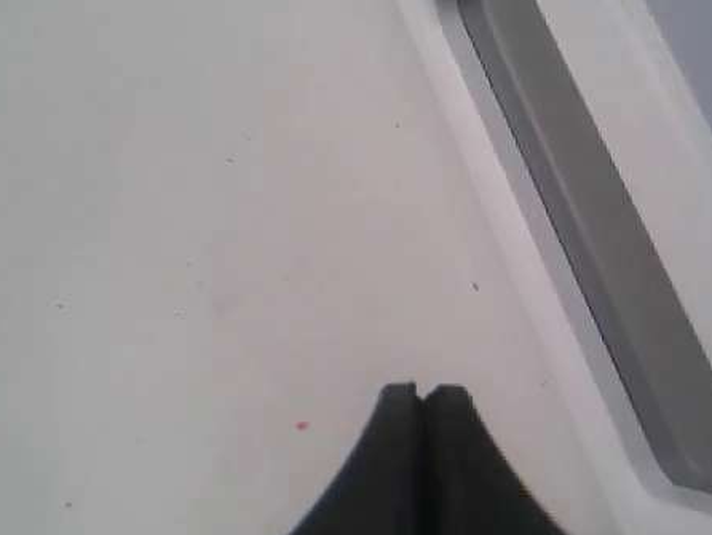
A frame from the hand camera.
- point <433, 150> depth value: 0.42 metres
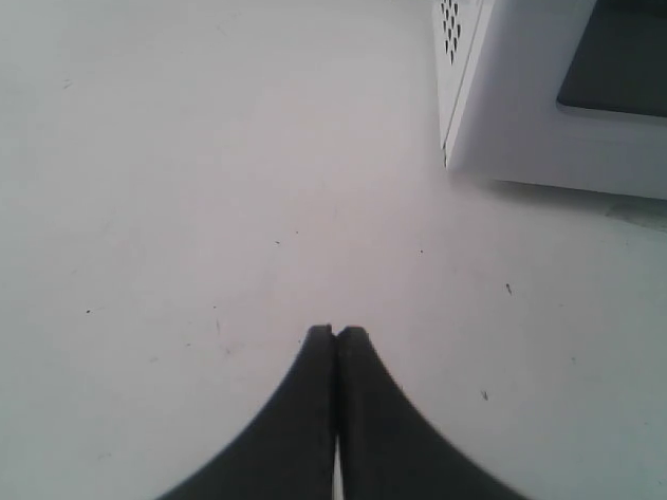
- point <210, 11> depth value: 0.58 metres
